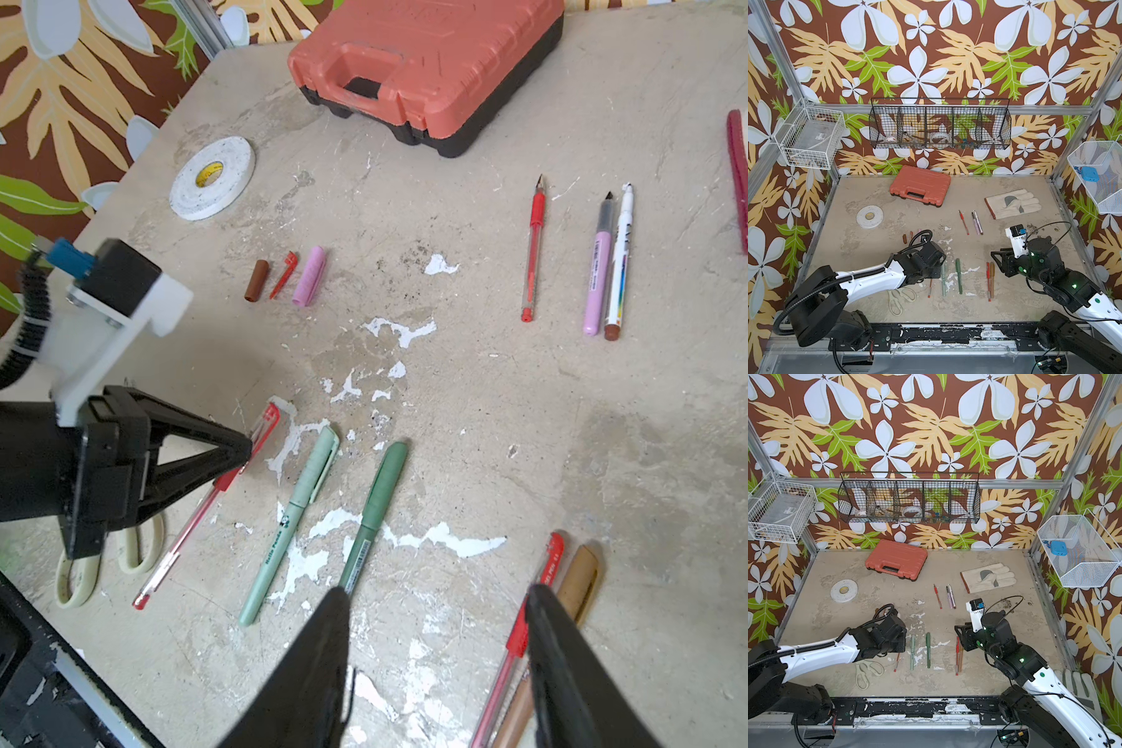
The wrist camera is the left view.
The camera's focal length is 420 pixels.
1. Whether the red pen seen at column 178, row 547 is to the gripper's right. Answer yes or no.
No.
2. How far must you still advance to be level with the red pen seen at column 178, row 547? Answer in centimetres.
18.1 centimetres.
